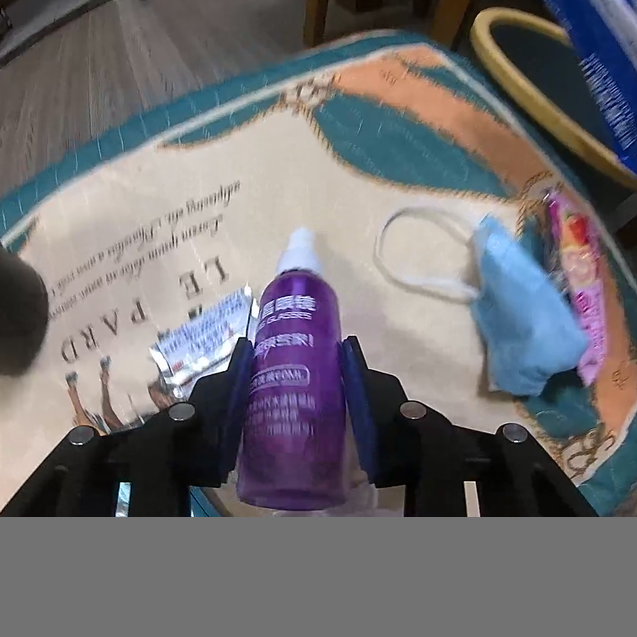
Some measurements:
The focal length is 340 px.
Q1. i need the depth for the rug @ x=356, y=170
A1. The camera is 7.9 inches from the rug @ x=356, y=170.

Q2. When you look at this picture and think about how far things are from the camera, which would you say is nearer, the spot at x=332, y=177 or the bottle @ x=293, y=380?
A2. the bottle @ x=293, y=380

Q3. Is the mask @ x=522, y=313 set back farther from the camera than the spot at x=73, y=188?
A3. no

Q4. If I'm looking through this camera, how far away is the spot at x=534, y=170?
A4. That's 7.9 inches.

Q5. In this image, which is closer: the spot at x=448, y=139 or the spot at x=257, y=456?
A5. The spot at x=257, y=456 is closer.

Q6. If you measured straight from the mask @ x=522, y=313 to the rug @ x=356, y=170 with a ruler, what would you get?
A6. Roughly 4.9 inches in a straight line.

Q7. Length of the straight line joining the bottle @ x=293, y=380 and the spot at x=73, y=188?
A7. 8.0 inches

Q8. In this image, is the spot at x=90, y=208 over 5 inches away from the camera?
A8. yes

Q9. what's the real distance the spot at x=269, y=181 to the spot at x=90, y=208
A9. They're about 4.7 inches apart.

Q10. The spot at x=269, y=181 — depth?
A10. Approximately 7.7 inches.

